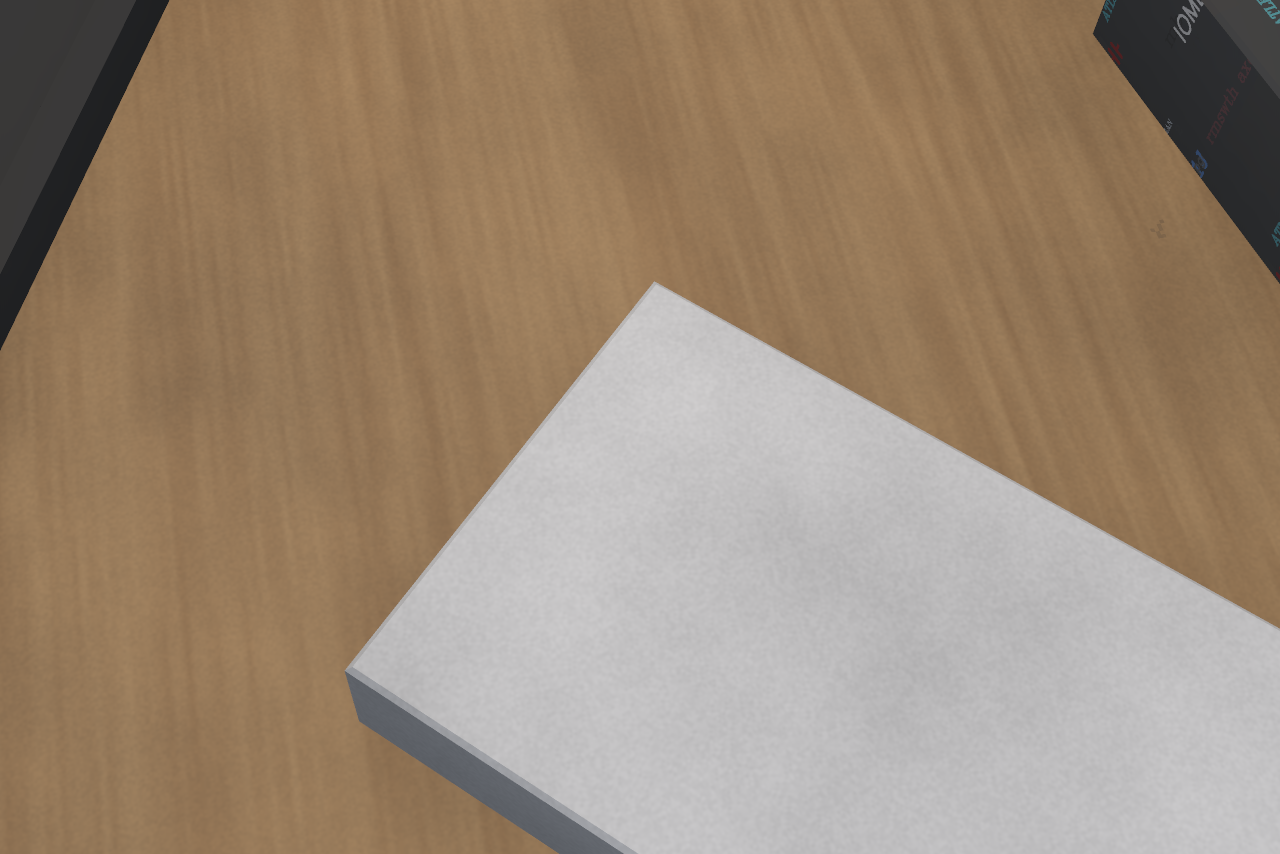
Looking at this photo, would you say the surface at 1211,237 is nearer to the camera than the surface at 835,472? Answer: no
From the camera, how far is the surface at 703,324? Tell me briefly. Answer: Roughly 25.7 cm.
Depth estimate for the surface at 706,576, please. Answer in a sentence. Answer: The surface at 706,576 sits about 23.6 cm away.
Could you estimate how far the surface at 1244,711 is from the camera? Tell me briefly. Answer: 22.9 cm.
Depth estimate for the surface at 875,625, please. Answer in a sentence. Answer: The surface at 875,625 sits about 23.3 cm away.
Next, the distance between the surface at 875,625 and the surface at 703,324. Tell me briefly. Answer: 5.3 cm
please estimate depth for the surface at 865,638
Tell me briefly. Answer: 23.2 cm or so.
